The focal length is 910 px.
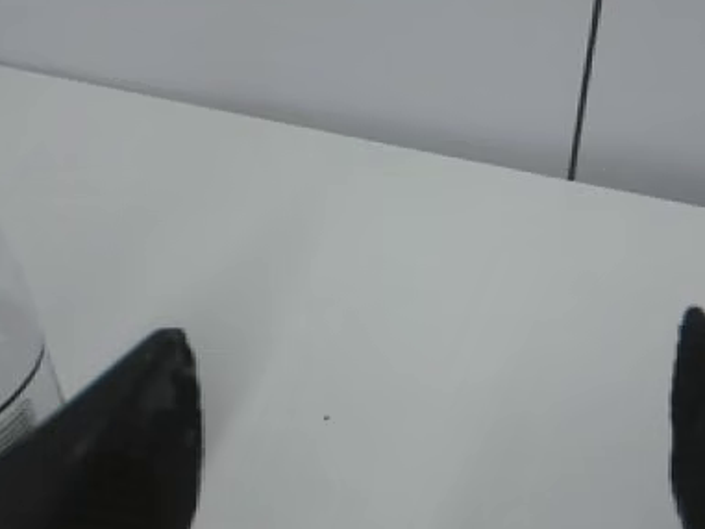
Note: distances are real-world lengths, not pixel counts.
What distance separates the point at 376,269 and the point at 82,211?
0.568ft

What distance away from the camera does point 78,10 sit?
614 mm

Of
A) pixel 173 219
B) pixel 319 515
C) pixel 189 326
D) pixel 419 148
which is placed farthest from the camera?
pixel 419 148

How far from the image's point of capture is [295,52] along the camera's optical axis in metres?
0.580

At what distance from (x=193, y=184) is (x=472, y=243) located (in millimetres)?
171

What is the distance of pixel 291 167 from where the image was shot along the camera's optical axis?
1.835 feet

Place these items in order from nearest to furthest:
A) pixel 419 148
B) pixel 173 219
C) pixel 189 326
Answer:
pixel 189 326, pixel 173 219, pixel 419 148

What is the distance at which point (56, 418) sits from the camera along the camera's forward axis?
0.324ft

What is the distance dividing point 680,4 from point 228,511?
0.346 metres

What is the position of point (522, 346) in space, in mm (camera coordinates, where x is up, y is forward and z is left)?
(-40, 441, -83)

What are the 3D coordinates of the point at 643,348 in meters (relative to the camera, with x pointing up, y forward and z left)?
(-0.041, 0.437, -0.142)

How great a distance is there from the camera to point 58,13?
622 mm

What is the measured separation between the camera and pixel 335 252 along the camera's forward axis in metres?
0.498

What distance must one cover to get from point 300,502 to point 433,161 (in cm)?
25.1

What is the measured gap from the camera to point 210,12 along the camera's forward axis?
581 mm

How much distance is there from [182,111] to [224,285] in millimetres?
178

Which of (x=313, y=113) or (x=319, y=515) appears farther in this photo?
(x=313, y=113)

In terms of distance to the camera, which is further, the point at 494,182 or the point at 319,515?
the point at 494,182

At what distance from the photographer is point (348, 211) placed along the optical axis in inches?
20.66

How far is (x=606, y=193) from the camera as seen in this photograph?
533 mm

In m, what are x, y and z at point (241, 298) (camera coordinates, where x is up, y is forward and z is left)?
(-0.017, 0.473, 0.056)

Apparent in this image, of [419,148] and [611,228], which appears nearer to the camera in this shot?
[611,228]

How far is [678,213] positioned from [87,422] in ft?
1.556
